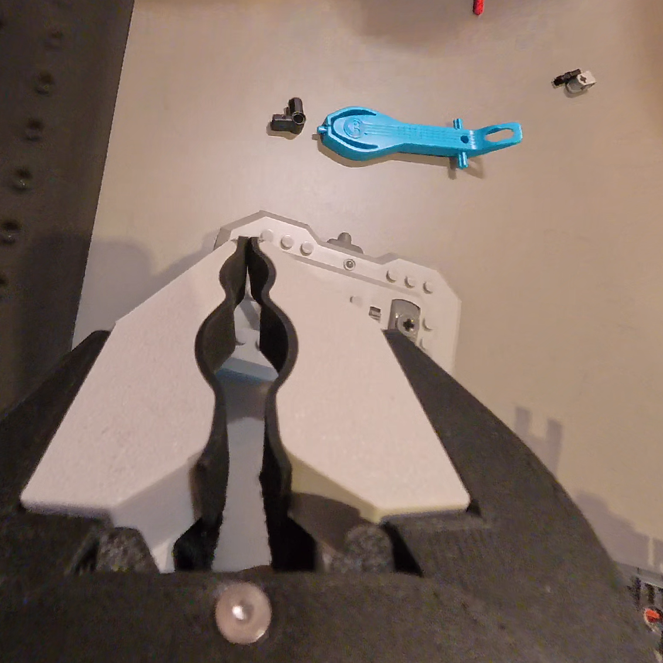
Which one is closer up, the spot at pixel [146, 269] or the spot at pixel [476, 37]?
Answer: the spot at pixel [146, 269]
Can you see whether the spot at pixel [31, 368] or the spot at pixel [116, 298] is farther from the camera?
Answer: the spot at pixel [116, 298]
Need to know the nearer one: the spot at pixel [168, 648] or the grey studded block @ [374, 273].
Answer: the spot at pixel [168, 648]
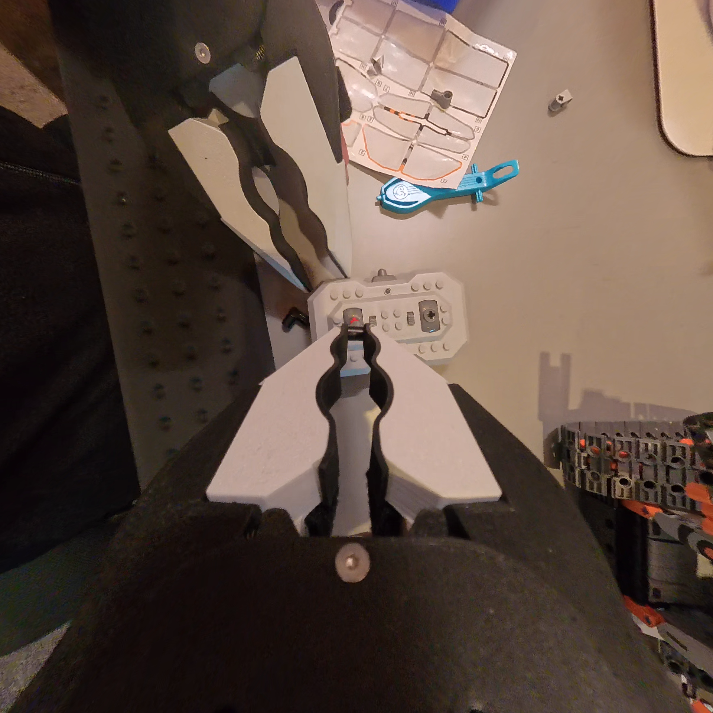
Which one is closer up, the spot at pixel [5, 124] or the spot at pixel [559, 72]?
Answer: the spot at pixel [5, 124]
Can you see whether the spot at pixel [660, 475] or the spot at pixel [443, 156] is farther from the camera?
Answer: the spot at pixel [443, 156]
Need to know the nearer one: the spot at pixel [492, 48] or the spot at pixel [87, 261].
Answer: the spot at pixel [87, 261]
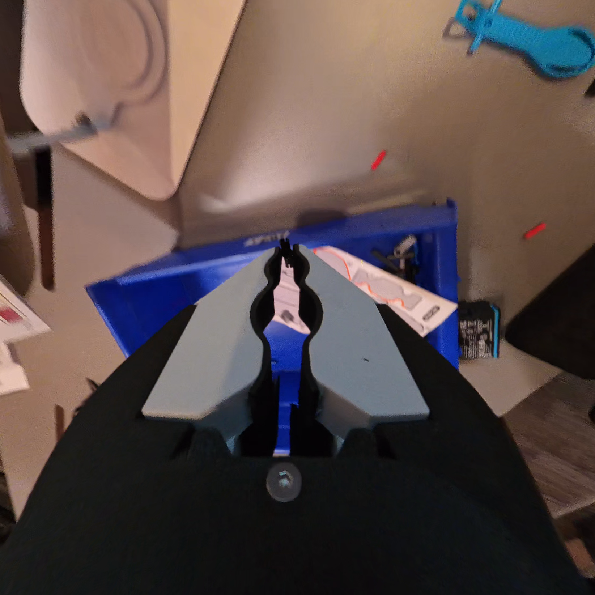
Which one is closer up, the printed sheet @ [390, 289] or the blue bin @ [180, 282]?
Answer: the printed sheet
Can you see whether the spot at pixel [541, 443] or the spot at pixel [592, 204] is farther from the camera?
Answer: the spot at pixel [541, 443]
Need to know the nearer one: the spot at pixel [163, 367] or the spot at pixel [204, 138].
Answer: the spot at pixel [163, 367]
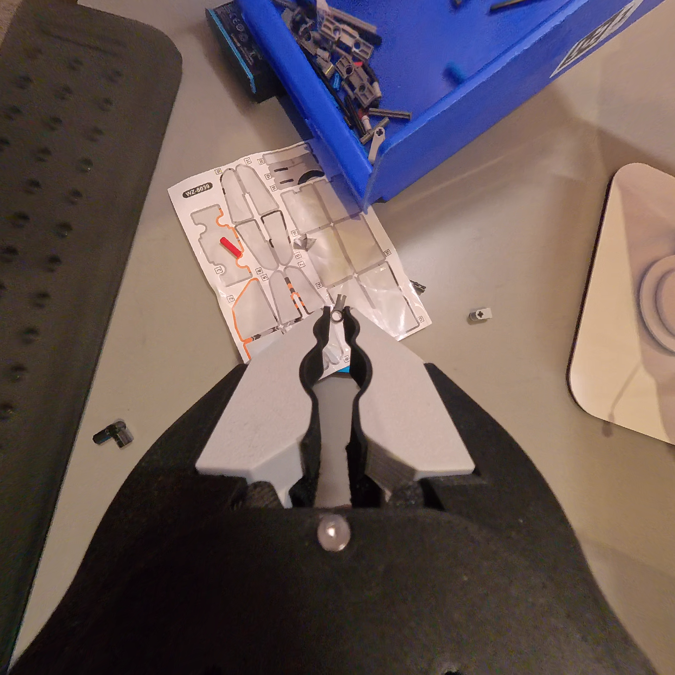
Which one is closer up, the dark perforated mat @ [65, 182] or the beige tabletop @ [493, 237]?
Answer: the dark perforated mat
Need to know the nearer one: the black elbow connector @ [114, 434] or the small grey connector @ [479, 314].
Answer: the black elbow connector
